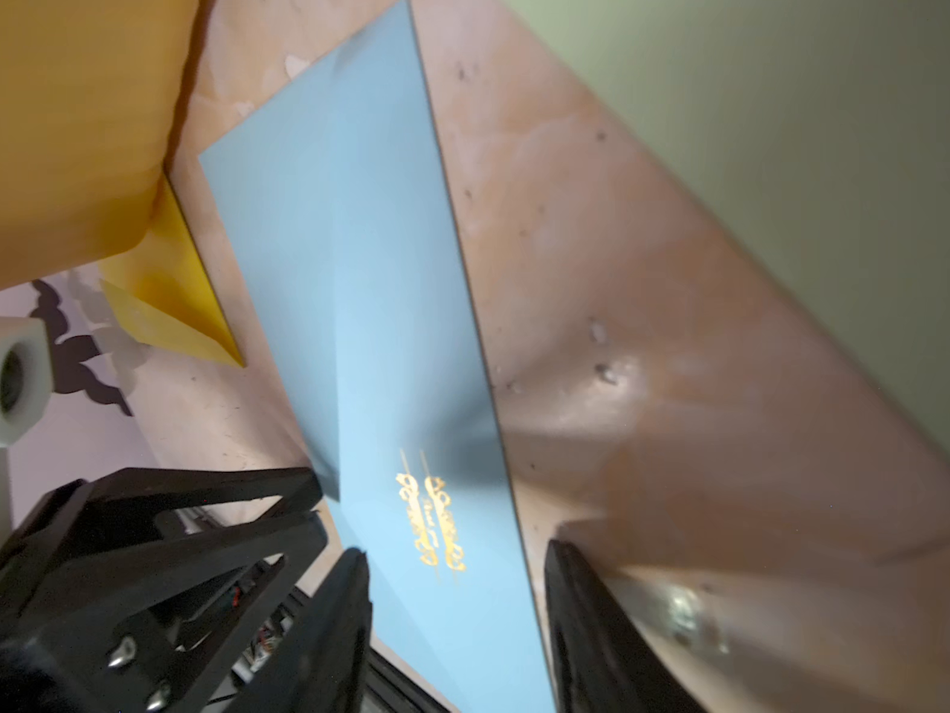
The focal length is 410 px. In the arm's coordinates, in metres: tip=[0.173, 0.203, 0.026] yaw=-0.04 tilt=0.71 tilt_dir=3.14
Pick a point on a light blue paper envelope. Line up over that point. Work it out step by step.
Light blue paper envelope: pixel (325, 175)
Going straight down, the gripper lands at: (505, 516)
Error right in the image ≈ -0.057 m
Error up in the image ≈ 0.075 m
Image right, in the arm's axes = (cos(yaw), sin(yaw)) = (cos(-0.04), sin(-0.04)) = (0.999, -0.040)
Image up, in the arm's axes = (-sin(yaw), cos(yaw)) = (0.040, 0.999)
Move = error right · image right + error up · image up = -0.057 · (0.999, -0.040) + 0.075 · (0.040, 0.999) = (-0.054, 0.077) m
Goal = tip + move = (0.173, 0.203) + (-0.054, 0.077) = (0.119, 0.280) m
Distance to move = √((-0.054)² + 0.077²) = 0.094 m
Lined up before the move (within 0.02 m)? 0.094 ≥ 0.02, so no
